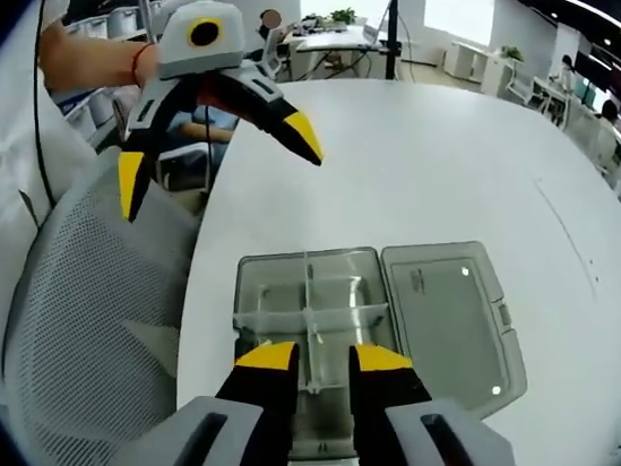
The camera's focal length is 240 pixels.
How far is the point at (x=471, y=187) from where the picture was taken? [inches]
11.4
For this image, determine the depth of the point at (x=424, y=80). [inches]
108.7
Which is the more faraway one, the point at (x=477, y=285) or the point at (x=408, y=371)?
point at (x=477, y=285)
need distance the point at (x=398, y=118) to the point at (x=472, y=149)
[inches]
6.4
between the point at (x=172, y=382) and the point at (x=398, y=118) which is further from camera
point at (x=398, y=118)
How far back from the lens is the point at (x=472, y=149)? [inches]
13.8
